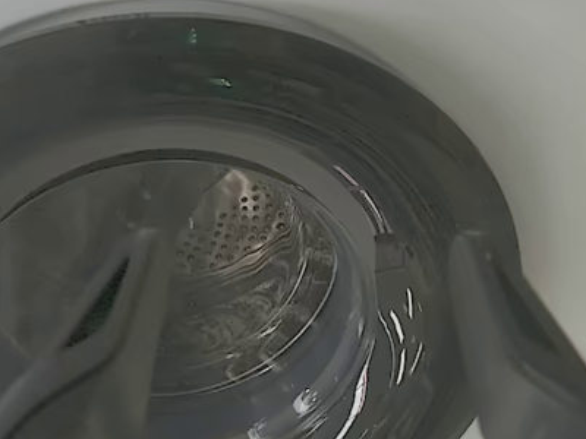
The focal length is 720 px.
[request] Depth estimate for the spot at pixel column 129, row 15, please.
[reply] 33.8 centimetres
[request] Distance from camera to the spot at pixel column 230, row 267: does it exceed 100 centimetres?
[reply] no
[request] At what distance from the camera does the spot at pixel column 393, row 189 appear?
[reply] 43.3 centimetres
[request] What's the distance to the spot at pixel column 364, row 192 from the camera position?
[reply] 43.6 centimetres
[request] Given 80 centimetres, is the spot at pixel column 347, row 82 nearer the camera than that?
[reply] yes
